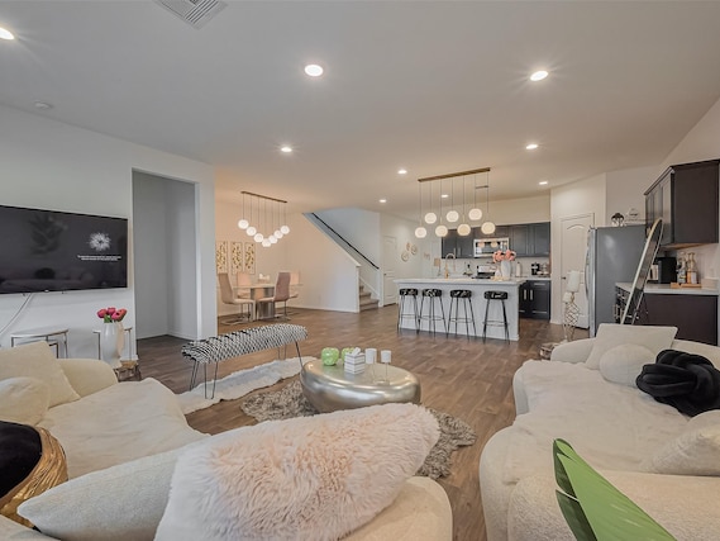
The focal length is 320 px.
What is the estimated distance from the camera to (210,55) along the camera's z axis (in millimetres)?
2448

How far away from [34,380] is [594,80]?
453 centimetres

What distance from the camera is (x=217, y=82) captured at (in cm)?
284

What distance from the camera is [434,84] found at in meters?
2.89

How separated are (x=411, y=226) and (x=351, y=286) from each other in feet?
12.2

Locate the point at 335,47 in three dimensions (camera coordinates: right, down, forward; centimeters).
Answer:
(-18, -164, 238)

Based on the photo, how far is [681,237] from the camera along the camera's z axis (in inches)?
135

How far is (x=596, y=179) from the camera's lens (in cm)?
599

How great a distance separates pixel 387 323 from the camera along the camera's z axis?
281 inches

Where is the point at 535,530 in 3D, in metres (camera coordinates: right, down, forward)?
(0.41, 0.61, 0.77)

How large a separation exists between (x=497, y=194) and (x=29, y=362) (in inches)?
314

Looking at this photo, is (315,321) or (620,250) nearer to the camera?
(620,250)

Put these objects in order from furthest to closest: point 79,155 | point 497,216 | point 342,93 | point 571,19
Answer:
point 497,216, point 79,155, point 342,93, point 571,19

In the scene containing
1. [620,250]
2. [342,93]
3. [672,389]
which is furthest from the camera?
[620,250]

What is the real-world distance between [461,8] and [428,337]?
15.5 ft

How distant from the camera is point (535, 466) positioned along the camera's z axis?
127cm

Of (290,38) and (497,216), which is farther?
(497,216)

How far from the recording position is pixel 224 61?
2.53m

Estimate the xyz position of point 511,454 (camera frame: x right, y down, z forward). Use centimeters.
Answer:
(64, 78, 139)

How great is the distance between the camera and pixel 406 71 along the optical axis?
2691 millimetres

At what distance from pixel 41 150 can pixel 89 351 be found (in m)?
2.28

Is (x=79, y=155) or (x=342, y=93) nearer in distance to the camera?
(x=342, y=93)

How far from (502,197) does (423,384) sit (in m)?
5.97
